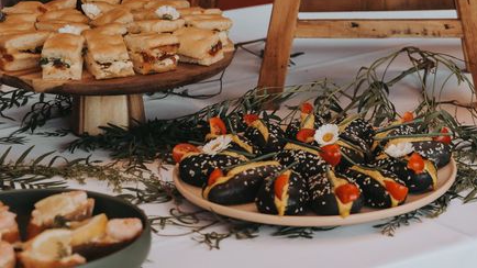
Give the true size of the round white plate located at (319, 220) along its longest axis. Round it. 1 ft.
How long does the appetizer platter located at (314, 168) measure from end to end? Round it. 1 ft.
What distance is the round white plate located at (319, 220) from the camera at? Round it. 6 ft.
